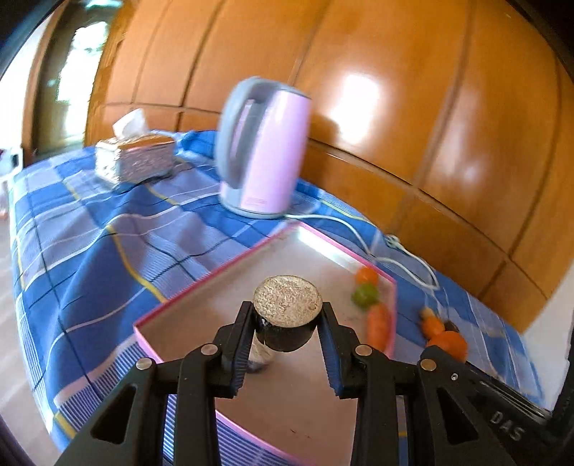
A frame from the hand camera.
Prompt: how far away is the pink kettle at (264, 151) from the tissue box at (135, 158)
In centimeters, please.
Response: 26.0 centimeters

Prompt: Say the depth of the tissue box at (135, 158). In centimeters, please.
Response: 33.1 centimeters

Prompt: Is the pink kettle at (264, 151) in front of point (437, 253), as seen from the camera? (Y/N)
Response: Y

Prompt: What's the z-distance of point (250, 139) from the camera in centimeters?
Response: 31.6 centimeters

